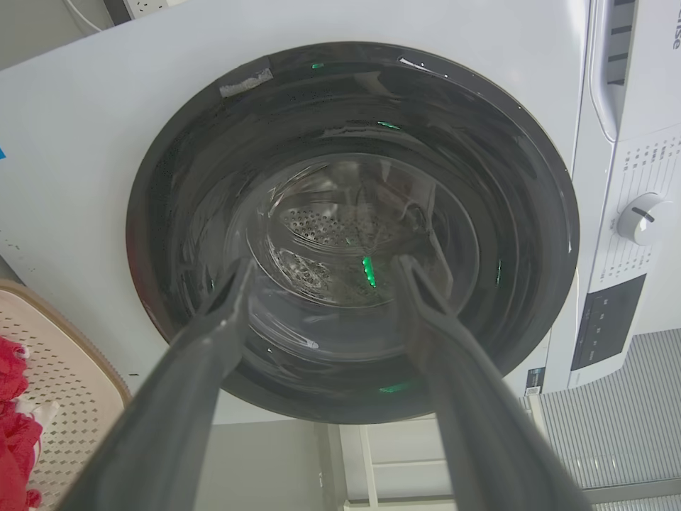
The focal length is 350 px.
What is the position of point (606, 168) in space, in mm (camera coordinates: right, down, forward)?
(293, -96, 381)

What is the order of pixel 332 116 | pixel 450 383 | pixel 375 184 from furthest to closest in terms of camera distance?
pixel 375 184 > pixel 332 116 > pixel 450 383

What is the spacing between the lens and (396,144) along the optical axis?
33.7 cm

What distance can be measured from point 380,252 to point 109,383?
41.5cm

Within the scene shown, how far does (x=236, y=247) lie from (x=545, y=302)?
0.377 meters

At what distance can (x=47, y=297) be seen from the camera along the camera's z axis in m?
0.486

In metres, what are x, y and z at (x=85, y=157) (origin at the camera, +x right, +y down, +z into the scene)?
(-0.279, -0.107, 0.362)

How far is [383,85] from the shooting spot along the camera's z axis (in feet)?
0.964

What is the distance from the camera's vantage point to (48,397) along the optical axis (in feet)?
1.560

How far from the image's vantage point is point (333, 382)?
511 mm

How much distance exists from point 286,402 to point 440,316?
0.490 m

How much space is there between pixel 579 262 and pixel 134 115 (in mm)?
549

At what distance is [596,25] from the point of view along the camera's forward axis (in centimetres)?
29.7

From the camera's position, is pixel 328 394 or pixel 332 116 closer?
pixel 332 116

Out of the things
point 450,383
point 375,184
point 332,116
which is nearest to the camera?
point 450,383

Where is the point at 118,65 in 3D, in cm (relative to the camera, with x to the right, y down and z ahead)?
(-21.0, -17.9, 30.9)

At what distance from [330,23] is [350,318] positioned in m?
0.385

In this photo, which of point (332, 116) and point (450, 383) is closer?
point (450, 383)

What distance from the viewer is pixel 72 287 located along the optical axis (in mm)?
472

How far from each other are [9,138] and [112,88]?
14.9 cm

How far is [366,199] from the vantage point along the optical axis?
0.430 metres

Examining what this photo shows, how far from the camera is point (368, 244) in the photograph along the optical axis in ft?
1.553

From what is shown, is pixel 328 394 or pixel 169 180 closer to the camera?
pixel 169 180
